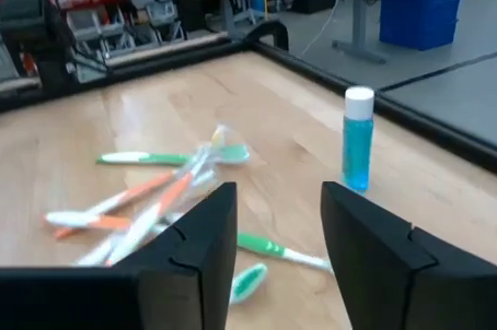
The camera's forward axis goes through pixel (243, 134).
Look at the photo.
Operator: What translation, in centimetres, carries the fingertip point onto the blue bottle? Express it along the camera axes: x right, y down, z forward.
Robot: 8.3, -2.8, 18.2
